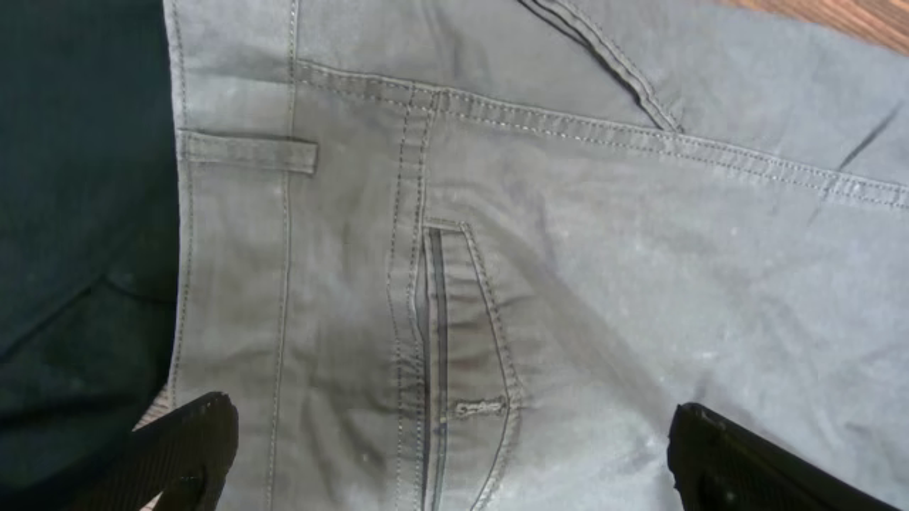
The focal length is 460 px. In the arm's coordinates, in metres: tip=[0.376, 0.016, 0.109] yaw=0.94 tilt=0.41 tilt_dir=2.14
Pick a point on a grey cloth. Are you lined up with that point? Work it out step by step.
Grey cloth: at (544, 205)
Spot straight below the gripper: (416, 318)
Gap right in the picture: about 0.058 m
Gap up in the picture: about 0.049 m
Picture right, in the arm's axes = (cos(yaw), sin(yaw)) = (cos(0.94), sin(0.94)) = (0.590, 0.808)
Picture up, in the arm's axes = (-sin(yaw), cos(yaw)) = (-0.808, 0.590)
Move = gap right * picture right + gap up * picture up = 0.058 * (0.590, 0.808) + 0.049 * (-0.808, 0.590) = (-0.005, 0.076) m
Goal = tip + move = (0.376, 0.016) + (-0.005, 0.076) = (0.371, 0.092) m
Distance to move = sqrt((-0.005)^2 + 0.076^2) = 0.076 m
Lined up (within 0.02 m)? 0.076 >= 0.02, so no
